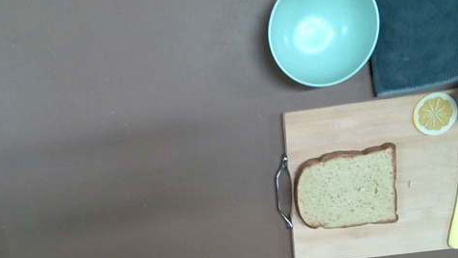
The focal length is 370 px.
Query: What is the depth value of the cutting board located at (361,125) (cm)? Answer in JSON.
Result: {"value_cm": 51.9}
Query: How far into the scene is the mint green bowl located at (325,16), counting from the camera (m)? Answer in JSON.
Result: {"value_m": 0.478}
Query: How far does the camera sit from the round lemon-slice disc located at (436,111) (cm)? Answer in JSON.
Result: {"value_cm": 50.6}
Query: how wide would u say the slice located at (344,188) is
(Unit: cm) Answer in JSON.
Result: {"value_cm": 14.3}
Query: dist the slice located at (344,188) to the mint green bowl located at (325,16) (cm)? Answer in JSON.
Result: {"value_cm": 23.4}
